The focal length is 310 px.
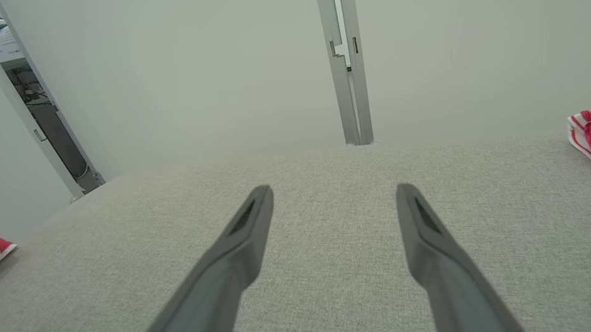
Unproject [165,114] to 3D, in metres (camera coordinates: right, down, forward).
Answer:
(-0.402, -0.159, 1.004)

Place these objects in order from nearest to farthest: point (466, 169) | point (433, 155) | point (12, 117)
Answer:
point (466, 169)
point (433, 155)
point (12, 117)

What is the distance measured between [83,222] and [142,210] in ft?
0.367

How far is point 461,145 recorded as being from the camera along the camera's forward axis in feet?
1.350

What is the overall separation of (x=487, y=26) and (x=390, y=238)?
570mm

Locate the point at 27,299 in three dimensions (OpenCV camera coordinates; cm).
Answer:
(-30.8, 15.3, 36.9)

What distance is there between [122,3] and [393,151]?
2.766 ft

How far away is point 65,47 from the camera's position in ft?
3.279

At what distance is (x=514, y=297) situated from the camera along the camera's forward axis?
20.1 cm

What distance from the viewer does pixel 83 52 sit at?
986mm

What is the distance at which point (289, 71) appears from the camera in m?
0.800

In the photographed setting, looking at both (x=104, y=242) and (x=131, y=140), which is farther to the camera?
(x=131, y=140)

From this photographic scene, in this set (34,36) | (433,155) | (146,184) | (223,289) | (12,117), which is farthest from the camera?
(34,36)

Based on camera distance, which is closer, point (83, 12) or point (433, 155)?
point (433, 155)

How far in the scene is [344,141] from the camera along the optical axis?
0.845 m

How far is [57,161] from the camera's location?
98.1 cm

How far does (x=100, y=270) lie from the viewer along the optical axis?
37.0 centimetres

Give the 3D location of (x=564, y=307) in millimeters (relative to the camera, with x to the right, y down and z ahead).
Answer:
(179, 95, 185)

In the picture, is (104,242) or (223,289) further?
(104,242)

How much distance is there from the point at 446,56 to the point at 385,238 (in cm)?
54.5

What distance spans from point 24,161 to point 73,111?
291 mm

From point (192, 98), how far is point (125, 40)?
0.242 m

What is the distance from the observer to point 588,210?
9.77 inches
